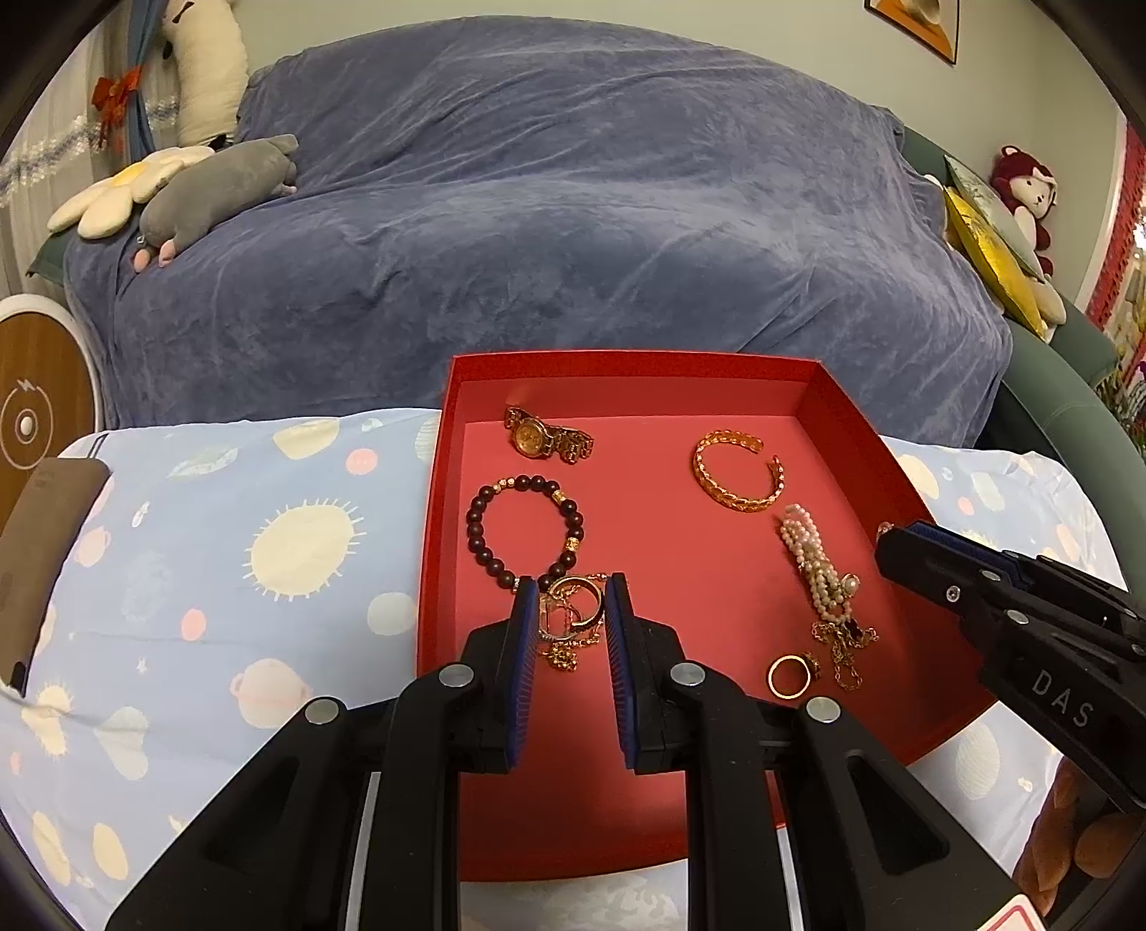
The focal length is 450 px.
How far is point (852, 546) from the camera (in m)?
0.220
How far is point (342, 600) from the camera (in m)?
0.180
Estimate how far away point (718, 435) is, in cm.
26.4
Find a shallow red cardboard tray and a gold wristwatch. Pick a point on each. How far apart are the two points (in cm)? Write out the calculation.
Shallow red cardboard tray: at (846, 430), depth: about 24.1 cm
Gold wristwatch: at (545, 437), depth: about 24.2 cm
Gap across the image: about 18.7 cm
Depth gap = 24.2 - 24.1 = 0.1 cm
Total distance = sqrt(gap across the image^2 + depth gap^2) = sqrt(18.7^2 + 0.1^2) = 18.7 cm
